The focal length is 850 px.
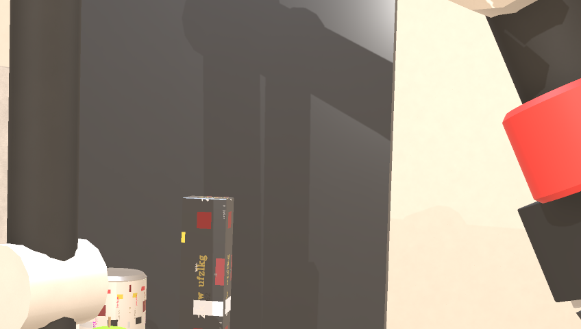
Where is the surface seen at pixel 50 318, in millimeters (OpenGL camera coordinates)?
(-175, -112, -622)

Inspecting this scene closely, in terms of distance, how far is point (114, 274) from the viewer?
0.902 meters

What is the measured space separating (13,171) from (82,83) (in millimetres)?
722

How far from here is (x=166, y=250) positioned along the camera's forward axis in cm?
129.2

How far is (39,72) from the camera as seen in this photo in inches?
24.49

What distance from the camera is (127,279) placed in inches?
35.07

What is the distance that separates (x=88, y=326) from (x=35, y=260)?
0.290 m

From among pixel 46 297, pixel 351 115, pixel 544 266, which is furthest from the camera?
pixel 351 115

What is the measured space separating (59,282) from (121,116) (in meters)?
0.713

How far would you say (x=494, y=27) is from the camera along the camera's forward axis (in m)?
0.399

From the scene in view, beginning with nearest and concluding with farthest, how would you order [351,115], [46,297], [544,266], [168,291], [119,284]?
[544,266] → [46,297] → [119,284] → [351,115] → [168,291]

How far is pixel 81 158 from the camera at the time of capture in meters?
1.330

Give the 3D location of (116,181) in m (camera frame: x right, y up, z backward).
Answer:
(-0.267, -0.027, -1.314)

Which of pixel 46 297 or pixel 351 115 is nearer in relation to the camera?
pixel 46 297

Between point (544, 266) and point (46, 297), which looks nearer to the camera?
point (544, 266)

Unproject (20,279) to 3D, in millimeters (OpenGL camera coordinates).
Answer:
(-191, -81, -606)

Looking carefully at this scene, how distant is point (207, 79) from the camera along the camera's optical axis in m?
1.271

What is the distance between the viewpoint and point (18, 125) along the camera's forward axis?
0.626 m

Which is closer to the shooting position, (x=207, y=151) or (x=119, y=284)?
(x=119, y=284)

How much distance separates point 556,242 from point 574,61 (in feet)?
0.325

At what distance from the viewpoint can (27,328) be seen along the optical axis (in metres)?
0.612

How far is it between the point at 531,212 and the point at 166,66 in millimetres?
923

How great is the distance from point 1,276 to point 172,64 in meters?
0.708
